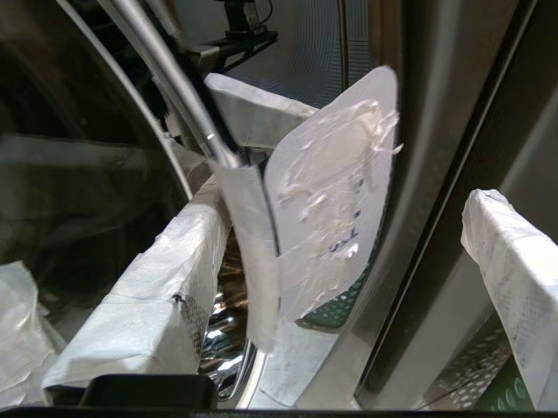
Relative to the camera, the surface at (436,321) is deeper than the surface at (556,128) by 14.6 cm.
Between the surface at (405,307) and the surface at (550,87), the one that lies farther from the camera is the surface at (405,307).
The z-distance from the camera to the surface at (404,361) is 40.8 cm.
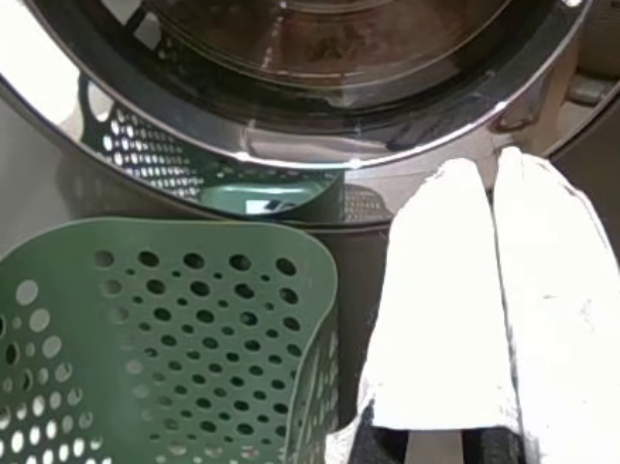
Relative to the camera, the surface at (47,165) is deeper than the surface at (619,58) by 11.3 cm.
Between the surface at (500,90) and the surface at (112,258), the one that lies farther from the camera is the surface at (112,258).
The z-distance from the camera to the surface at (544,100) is 66.7 cm.
